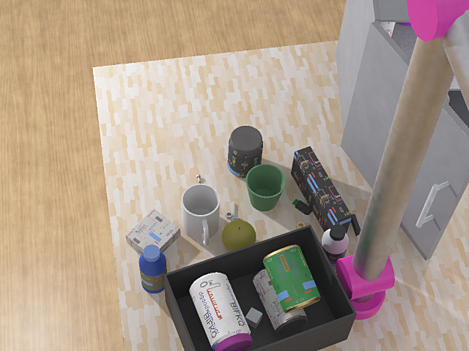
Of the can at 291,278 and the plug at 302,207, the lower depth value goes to the can.
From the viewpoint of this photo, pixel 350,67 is 1.79 m away.
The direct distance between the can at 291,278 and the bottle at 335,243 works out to 0.15 m.
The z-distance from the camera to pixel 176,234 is 1.70 m.
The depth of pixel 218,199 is 1.66 m.
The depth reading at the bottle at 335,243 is 1.62 m.
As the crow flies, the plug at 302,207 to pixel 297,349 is 0.33 m.
